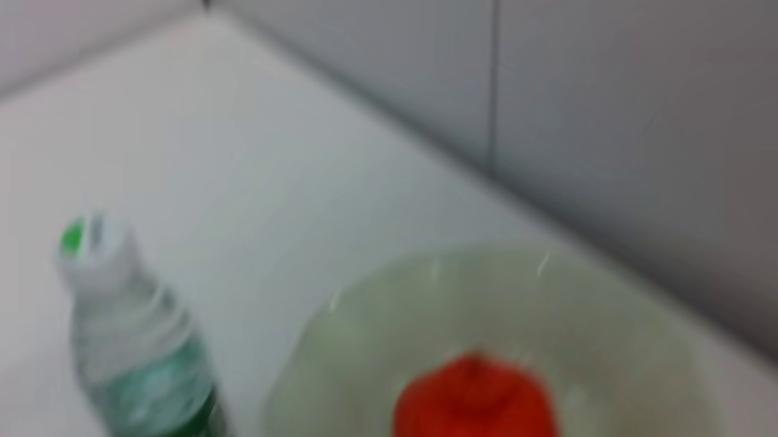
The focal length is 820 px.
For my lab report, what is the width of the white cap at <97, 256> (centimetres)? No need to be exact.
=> Approx. 3 cm
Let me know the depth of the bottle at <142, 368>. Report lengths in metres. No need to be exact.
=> Approx. 0.36 m
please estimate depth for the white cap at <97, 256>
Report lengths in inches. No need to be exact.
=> Approx. 13 in
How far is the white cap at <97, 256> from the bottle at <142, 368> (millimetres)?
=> Approx. 58 mm
